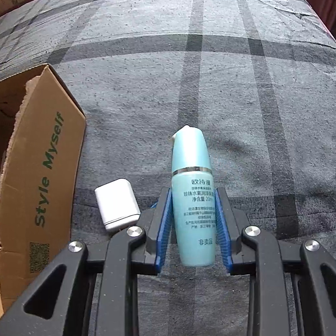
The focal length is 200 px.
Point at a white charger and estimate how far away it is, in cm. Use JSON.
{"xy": [116, 206], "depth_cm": 19.3}
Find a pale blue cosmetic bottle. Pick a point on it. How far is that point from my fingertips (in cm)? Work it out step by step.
Where the fingertips would meet: at (195, 197), depth ≈ 12.9 cm
Pale blue cosmetic bottle: at (192, 192), depth ≈ 11.0 cm
Forward = object depth - fingertip depth = 11.0 - 12.9 = -1.9 cm
Right of the fingertips ≈ -0.2 cm
Down from the fingertips ≈ -0.8 cm
Total distance = √(forward² + right² + down²) = √((-1.9)² + (-0.2)² + (-0.8)²) = 2.1 cm
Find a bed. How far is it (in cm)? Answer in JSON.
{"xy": [229, 63], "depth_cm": 31.1}
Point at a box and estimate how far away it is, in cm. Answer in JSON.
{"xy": [35, 163], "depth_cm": 14.8}
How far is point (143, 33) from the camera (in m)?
0.353
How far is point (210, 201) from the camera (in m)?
0.110
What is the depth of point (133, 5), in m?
0.416
